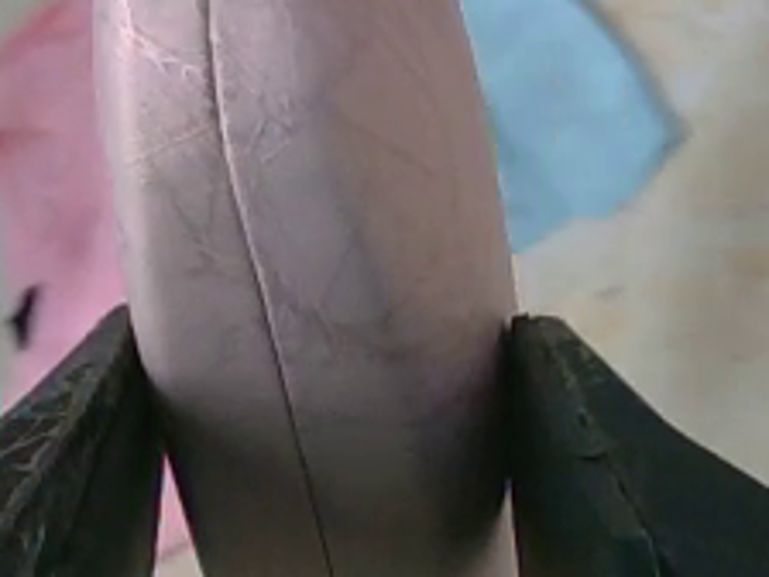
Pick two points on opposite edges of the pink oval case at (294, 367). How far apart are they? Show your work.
True size ≈ 3.3 cm
Opposite edges: (154, 389), (504, 336)
Apparent size = √((504 − 154)² + (389 − 336)²) = 354 px
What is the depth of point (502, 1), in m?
0.41
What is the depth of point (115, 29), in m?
0.11
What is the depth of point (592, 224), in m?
0.37
